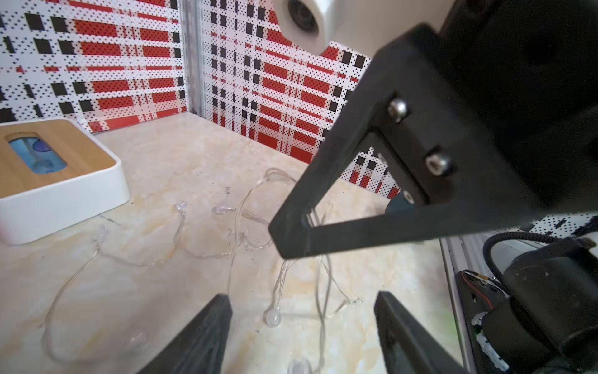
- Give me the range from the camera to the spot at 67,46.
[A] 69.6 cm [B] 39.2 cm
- B
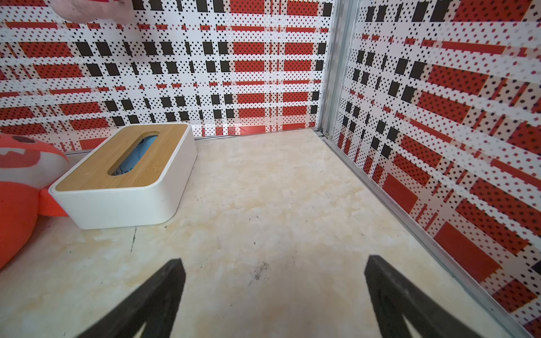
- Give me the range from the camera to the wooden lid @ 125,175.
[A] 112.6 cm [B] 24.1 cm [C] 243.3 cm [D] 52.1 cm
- B
